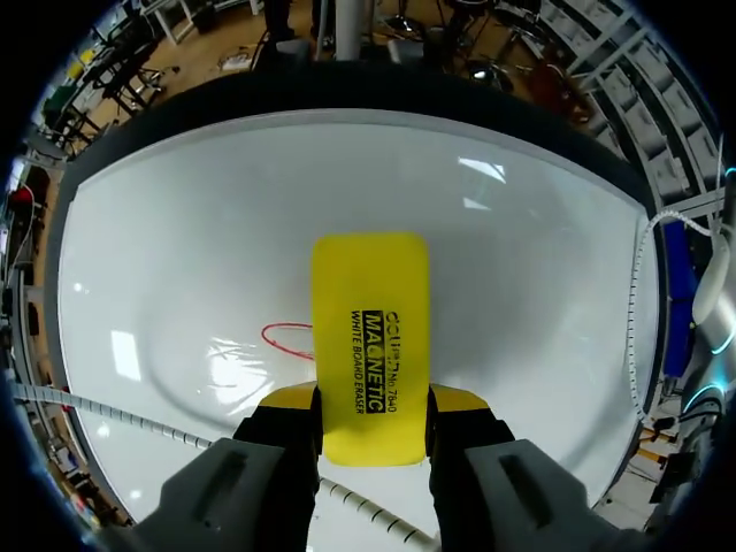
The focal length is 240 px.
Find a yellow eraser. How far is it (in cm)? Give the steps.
Pixel: (369, 276)
Endpoints: (315, 350), (428, 348)
Size in the image = √((428 − 315)² + (350 − 348)²) = 113 px
Physical size ≈ 4.3 cm
Distance = focal length × physical size ÷ size in the image = 240 × 4.3 ÷ 113 = 9.1 cm
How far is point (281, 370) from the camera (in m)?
0.127
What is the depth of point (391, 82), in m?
0.147
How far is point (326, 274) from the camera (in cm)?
9.0
